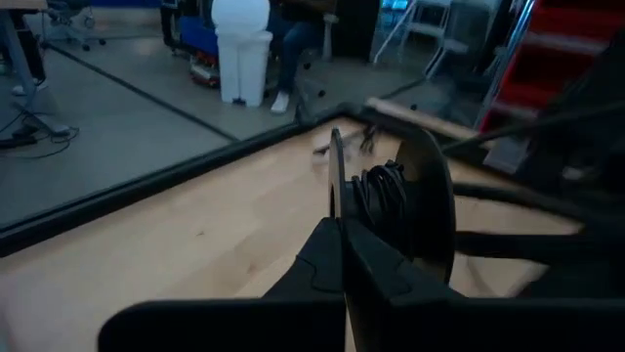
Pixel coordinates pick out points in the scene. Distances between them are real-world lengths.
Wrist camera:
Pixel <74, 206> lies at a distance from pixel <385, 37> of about 186 inches.
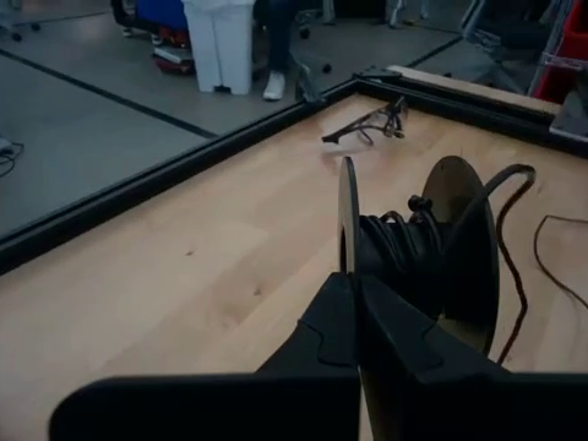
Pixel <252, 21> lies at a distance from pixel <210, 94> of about 22 inches.
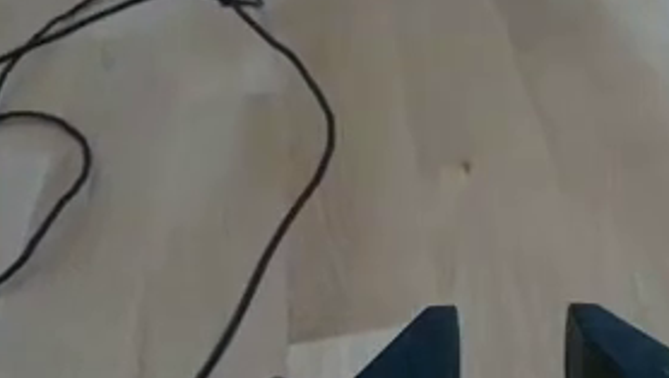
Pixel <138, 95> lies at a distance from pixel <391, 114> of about 4 inches.
